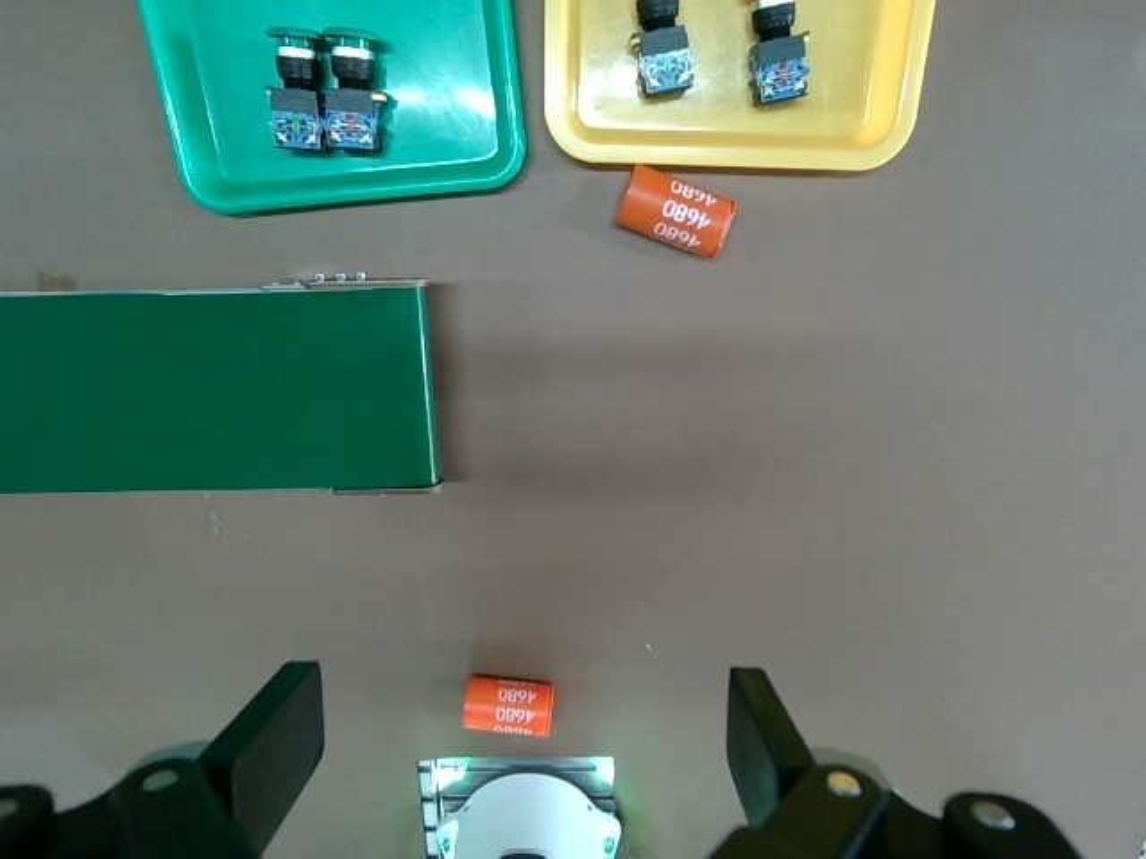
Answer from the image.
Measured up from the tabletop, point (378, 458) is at 7.2 cm.
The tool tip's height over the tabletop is 42.4 cm.
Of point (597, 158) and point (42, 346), point (597, 158) is lower.
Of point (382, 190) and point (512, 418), point (512, 418) is lower.
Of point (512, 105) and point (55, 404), point (55, 404) is higher.
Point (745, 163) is 1.9 cm above the tabletop.
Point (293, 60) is 3.1 cm above the tabletop.
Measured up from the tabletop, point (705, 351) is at 0.0 cm.
